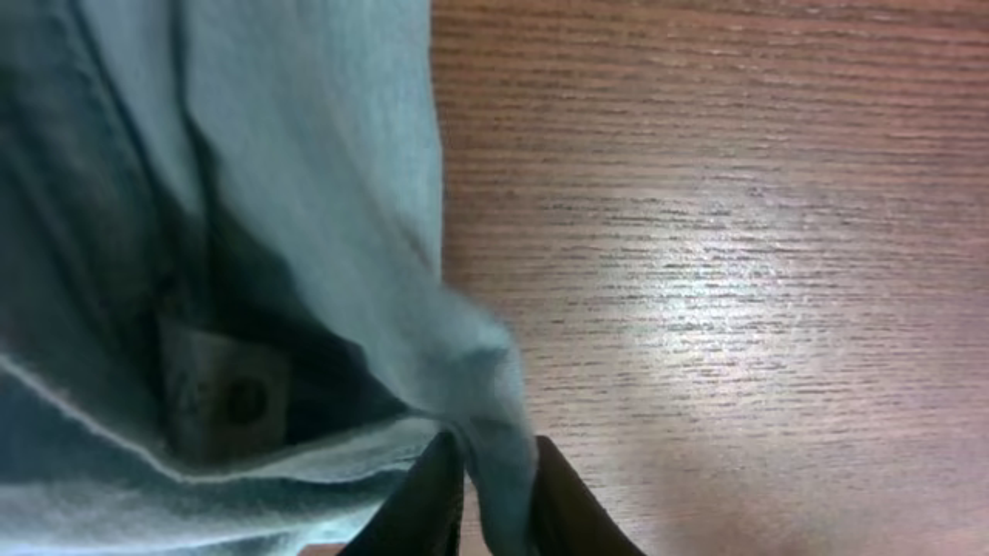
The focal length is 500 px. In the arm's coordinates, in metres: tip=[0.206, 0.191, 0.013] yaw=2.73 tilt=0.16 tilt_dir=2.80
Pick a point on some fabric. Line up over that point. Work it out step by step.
Fabric: pixel (221, 187)
Where the gripper would land: (478, 410)
Gap right in the picture: about -0.044 m
Gap up in the picture: about 0.049 m
Picture right, in the arm's axes = (cos(yaw), sin(yaw)) = (cos(2.73), sin(2.73)) = (-0.916, 0.400)
Picture up, in the arm's axes = (-sin(yaw), cos(yaw)) = (-0.400, -0.916)
Move = gap right * picture right + gap up * picture up = -0.044 * (-0.916, 0.400) + 0.049 * (-0.400, -0.916) = (0.021, -0.062) m
Target = tip + move = (0.206, 0.191) + (0.021, -0.062) = (0.227, 0.129) m
Distance to move = sqrt(0.021^2 + (-0.062)^2) = 0.065 m
Lined up before the move (within 0.02 m)? 0.065 >= 0.02, so no
